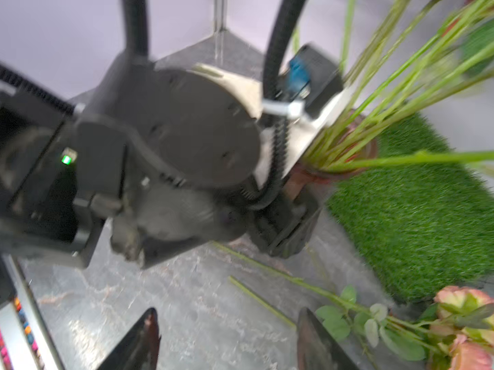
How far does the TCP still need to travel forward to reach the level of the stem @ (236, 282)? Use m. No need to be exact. 0.20 meters in the pointing direction.
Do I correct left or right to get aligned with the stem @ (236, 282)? Confirmed: right.
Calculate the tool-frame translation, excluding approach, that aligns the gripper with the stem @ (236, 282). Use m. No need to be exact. Go 0.02 meters to the right and 0.18 meters down.
